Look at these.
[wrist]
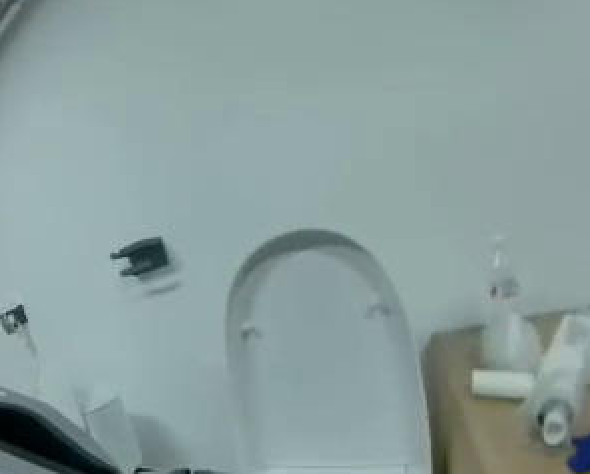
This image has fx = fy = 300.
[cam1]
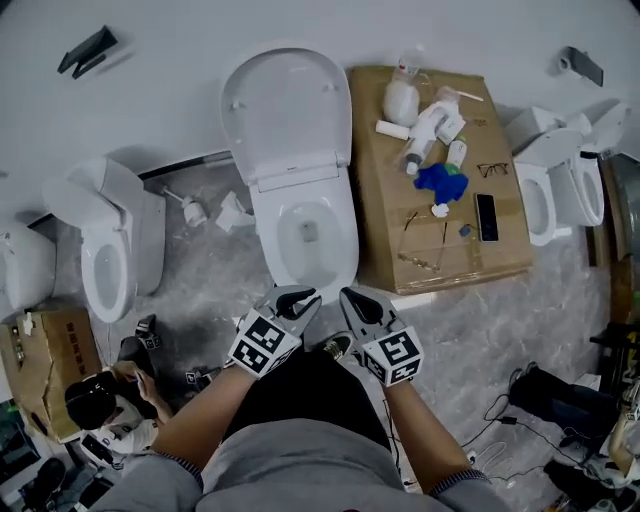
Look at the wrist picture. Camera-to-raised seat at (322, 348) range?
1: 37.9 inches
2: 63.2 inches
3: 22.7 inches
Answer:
3
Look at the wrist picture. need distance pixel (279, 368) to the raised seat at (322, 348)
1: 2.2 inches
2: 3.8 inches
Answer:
2
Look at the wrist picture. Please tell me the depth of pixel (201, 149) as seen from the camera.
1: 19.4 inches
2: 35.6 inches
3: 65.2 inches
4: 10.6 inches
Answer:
2
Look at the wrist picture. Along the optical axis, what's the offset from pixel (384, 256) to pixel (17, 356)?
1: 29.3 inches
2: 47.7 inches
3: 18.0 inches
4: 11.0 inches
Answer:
3
